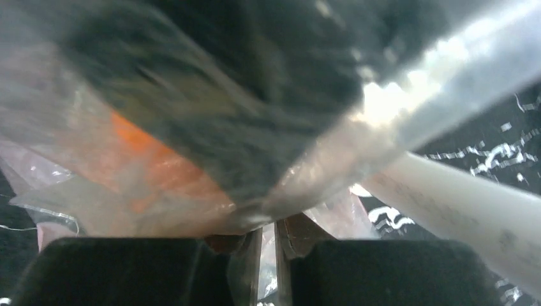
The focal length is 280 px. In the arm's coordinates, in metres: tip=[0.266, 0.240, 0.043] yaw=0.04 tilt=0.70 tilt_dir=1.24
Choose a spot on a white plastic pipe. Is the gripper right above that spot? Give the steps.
White plastic pipe: at (476, 211)
Where the gripper would land: (254, 176)
Gap right in the picture: about 0.039 m
Gap up in the picture: about 0.017 m, ignoring height (the point only appears below the landing spot because of the viewpoint)
Picture right, in the arm's axes = (cos(yaw), sin(yaw)) = (cos(0.04), sin(0.04)) = (0.999, 0.040)
Picture up, in the arm's axes = (-sin(yaw), cos(yaw)) = (-0.040, 0.999)
Move = gap right * picture right + gap up * picture up = 0.039 * (0.999, 0.040) + 0.017 * (-0.040, 0.999) = (0.038, 0.019) m
Target = tip + move = (0.266, 0.240) + (0.038, 0.019) = (0.304, 0.259) m
Distance to move = sqrt(0.038^2 + 0.019^2) = 0.042 m
Lined up (within 0.02 m)? 0.042 >= 0.02, so no
